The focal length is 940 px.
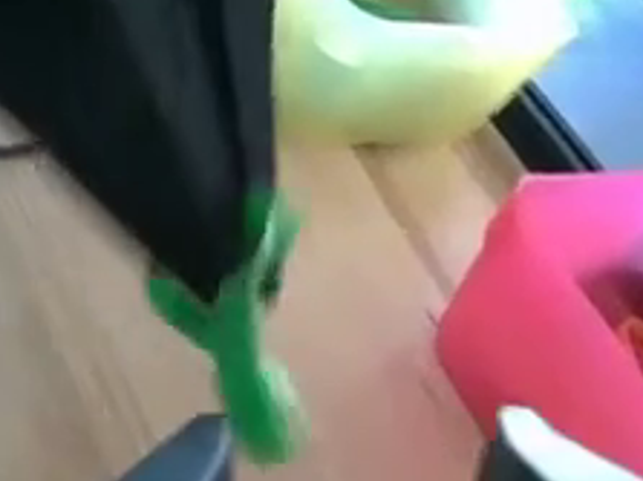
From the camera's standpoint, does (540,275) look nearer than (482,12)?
Yes

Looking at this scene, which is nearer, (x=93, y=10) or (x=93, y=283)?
(x=93, y=10)

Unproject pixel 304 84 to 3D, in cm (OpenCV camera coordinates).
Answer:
(-0.7, -5.8, 35.6)

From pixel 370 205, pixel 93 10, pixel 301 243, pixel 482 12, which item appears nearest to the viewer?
pixel 93 10

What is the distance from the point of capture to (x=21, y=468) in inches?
9.12

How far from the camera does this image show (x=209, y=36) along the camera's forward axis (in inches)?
5.79

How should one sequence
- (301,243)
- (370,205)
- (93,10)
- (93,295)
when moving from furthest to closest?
(370,205) > (301,243) > (93,295) > (93,10)

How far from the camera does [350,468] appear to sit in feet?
0.913

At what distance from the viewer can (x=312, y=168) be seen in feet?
1.209

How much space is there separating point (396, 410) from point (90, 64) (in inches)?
7.59

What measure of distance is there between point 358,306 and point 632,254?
12.2cm

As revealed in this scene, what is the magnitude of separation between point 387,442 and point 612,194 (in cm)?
12.1

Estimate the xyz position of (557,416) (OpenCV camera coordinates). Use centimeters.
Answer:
(7.1, 5.3, 28.2)

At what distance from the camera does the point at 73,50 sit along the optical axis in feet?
0.449

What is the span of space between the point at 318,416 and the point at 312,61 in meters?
0.133

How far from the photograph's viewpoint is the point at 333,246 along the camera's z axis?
13.50 inches

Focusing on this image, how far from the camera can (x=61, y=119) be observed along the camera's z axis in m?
0.142

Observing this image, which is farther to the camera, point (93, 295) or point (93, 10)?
point (93, 295)

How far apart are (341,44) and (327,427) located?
0.137 metres

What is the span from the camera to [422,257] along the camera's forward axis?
361mm

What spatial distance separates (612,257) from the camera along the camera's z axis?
37.2 centimetres

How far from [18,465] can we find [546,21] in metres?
0.286

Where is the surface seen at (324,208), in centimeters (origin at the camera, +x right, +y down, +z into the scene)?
(0.1, -1.2, 35.5)
